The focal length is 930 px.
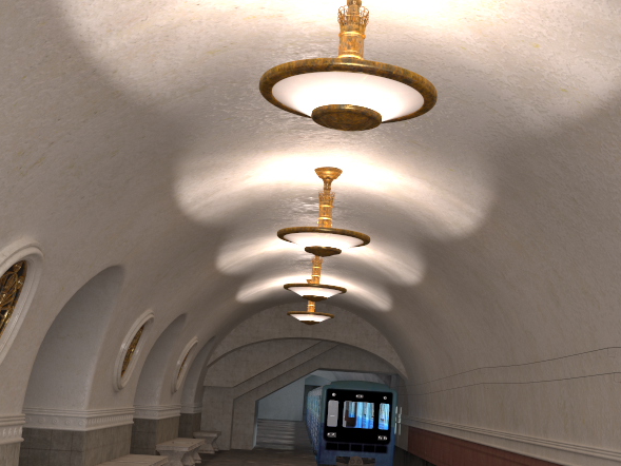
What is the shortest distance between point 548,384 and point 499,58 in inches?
223

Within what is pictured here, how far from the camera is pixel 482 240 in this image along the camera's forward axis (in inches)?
412

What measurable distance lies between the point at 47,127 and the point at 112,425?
7.68 m

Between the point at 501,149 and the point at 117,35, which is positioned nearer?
the point at 117,35

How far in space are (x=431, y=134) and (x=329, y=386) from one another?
19.1 m

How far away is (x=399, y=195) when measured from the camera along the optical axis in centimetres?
1072

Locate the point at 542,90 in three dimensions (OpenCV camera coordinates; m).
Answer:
(1.57, -0.97, 6.31)

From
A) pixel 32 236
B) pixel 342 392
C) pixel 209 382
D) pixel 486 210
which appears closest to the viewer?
pixel 32 236

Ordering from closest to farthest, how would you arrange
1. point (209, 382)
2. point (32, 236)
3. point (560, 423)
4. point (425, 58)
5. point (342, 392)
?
point (425, 58) → point (32, 236) → point (560, 423) → point (209, 382) → point (342, 392)

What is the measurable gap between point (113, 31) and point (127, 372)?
8.69m

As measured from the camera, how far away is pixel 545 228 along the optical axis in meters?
8.53

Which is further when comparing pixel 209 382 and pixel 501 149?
pixel 209 382

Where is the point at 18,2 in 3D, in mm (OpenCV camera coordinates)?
(-1440, -1136, 4781)

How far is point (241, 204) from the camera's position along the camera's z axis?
11.3 metres

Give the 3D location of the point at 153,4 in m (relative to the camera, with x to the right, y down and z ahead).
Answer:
(-0.90, -1.31, 5.52)

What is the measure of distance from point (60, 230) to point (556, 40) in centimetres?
440

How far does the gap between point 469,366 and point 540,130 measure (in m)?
9.04

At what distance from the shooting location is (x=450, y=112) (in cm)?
751

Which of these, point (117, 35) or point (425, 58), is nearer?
point (117, 35)

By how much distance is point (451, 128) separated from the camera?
7858mm

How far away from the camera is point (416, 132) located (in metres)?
8.30

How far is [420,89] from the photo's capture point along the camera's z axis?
16.6 ft

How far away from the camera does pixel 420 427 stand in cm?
2219
